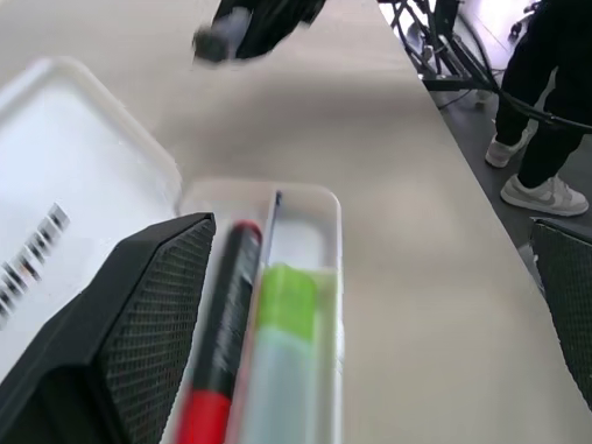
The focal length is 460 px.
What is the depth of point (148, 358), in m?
0.067
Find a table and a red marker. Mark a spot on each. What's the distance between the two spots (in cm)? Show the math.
Table: at (413, 212), depth: about 27.3 cm
Red marker: at (220, 351), depth: about 18.9 cm
Gap in the image plane: about 10.8 cm
Depth gap = 27.3 - 18.9 = 8.4 cm
Straight-line distance = sqrt(gap in the image plane^2 + depth gap^2) = sqrt(10.8^2 + 8.4^2) = 13.7 cm
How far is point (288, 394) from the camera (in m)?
0.174
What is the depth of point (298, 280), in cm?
21.2
